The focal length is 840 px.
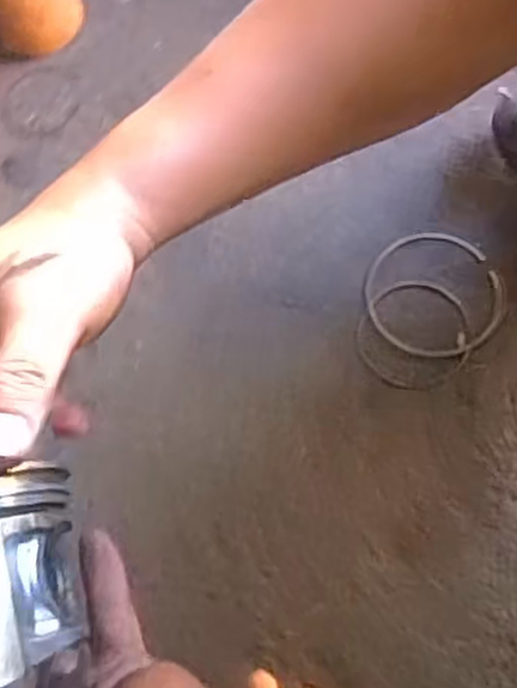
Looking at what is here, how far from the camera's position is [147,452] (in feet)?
2.490

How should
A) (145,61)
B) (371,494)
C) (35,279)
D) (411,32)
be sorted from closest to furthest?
(35,279) < (411,32) < (371,494) < (145,61)

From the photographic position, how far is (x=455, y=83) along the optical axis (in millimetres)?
355

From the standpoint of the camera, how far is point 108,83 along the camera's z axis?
90.4 cm

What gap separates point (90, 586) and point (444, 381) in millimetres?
462

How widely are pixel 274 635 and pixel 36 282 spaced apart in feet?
1.578

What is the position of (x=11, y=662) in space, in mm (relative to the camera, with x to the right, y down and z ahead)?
(-72, 92, 261)

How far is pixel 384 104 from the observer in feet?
1.164

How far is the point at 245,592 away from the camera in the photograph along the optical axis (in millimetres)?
712

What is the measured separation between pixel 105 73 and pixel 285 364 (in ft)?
1.308

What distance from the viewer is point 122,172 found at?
0.330m

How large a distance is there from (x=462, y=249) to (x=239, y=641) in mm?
390

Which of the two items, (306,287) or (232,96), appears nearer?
(232,96)

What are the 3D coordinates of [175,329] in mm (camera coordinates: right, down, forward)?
(-77, -15, 789)

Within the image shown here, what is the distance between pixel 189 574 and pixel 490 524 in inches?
9.85

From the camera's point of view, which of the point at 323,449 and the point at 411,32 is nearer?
the point at 411,32

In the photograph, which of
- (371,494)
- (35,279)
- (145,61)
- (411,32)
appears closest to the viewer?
(35,279)

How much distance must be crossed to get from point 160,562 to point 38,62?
554 millimetres

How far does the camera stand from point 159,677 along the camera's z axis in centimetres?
29.6

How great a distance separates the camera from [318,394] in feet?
2.494

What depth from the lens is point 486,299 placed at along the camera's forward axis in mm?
760

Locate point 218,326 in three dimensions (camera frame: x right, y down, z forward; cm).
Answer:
(-3.7, -1.8, 78.5)

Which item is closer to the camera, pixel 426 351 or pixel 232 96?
pixel 232 96
